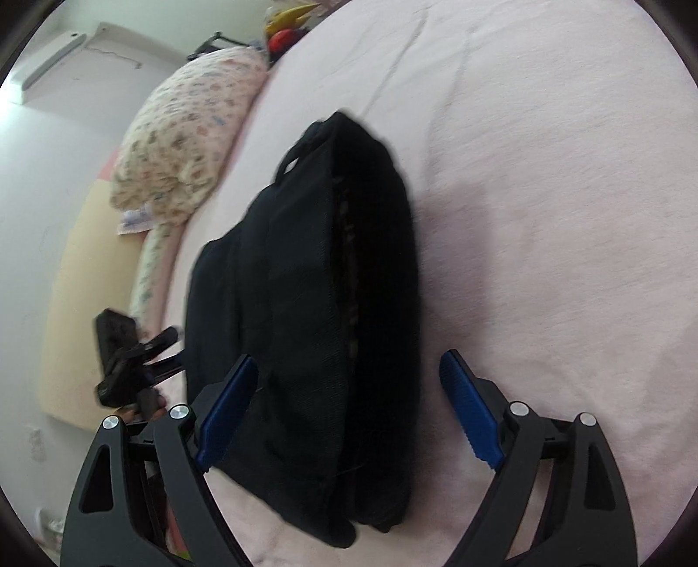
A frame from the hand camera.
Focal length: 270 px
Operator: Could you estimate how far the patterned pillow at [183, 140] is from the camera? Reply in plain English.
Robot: It's roughly 495 millimeters from the lens.
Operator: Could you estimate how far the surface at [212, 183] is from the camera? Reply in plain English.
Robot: It's roughly 599 millimeters from the lens.
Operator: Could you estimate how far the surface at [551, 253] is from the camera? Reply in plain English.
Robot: It's roughly 88 millimeters from the lens.
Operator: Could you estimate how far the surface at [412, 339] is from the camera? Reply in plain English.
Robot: It's roughly 111 millimeters from the lens.
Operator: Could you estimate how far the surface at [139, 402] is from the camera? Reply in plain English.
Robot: It's roughly 226 millimeters from the lens.
